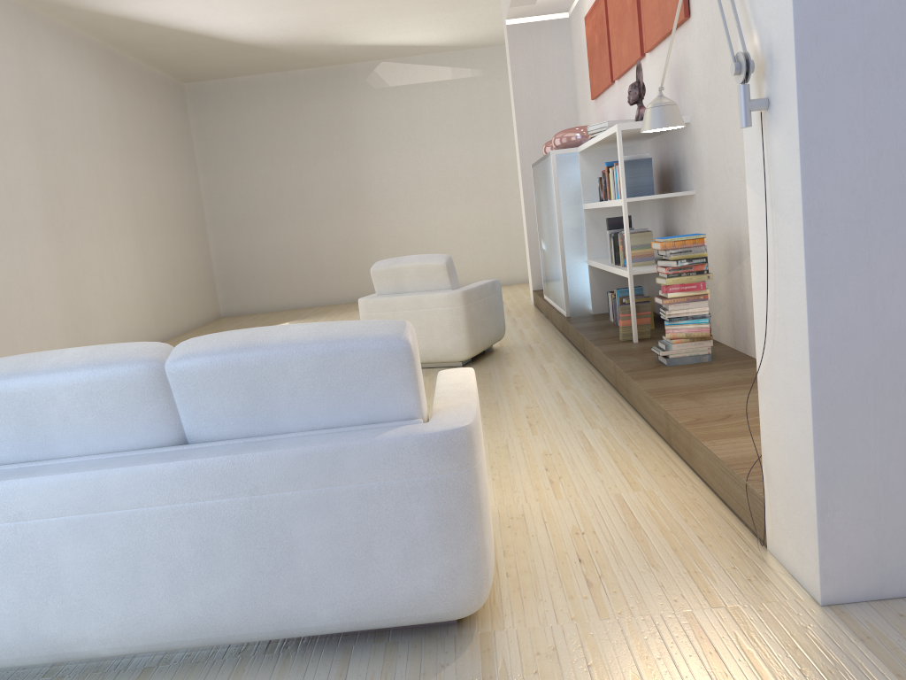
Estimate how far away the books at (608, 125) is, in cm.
609.3
